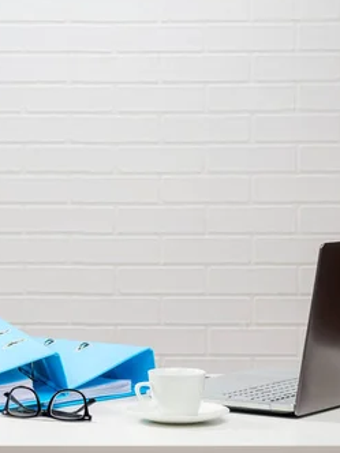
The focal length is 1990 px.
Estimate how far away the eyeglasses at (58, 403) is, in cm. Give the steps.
Endpoints: (3, 396), (95, 402)
True size ≈ 13.9 cm
Apparent size = √((95 − 3)² + (402 − 396)²) = 92 px
Depth = focal length × true size / apparent size = 1990 × 13.9 / 92 = 300.7 cm
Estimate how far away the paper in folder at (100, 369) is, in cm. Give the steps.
Endpoints: (31, 364), (155, 366)
True size ≈ 20.3 cm
Apparent size = √((155 − 31)² + (366 − 364)²) = 124 px
Depth = focal length × true size / apparent size = 1990 × 20.3 / 124 = 325.8 cm
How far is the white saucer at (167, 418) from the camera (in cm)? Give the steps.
Endpoints: (137, 417), (229, 410)
True size ≈ 13.5 cm
Apparent size = √((229 − 137)² + (417 − 410)²) = 92 px
Depth = focal length × true size / apparent size = 1990 × 13.5 / 92 = 292.0 cm
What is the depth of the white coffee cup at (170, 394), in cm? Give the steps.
Endpoints: (134, 389), (203, 389)
True size ≈ 10.0 cm
Apparent size = 203 − 134 = 69 px
Depth = focal length × true size / apparent size = 1990 × 10.0 / 69 = 288.4 cm
